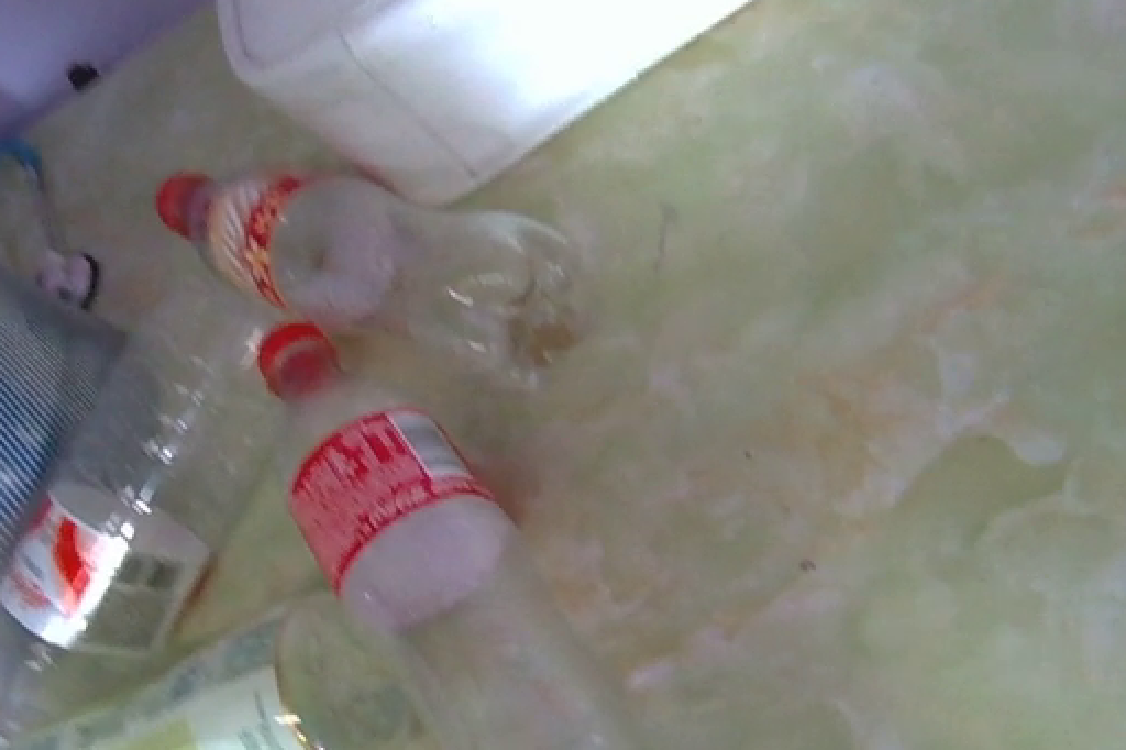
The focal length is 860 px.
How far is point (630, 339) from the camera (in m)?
0.313
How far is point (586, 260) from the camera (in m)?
0.332
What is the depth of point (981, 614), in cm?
23.3
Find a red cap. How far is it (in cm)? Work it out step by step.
Pixel: (177, 196)
Edges: (170, 227), (188, 173)
Size in pixels = √((188 - 170)² + (227 - 173)²) = 57 px
Actual size ≈ 2.8 cm
Distance from the camera = focal length · actual size / size in pixels = 860 · 2.8 / 57 = 42.2 cm
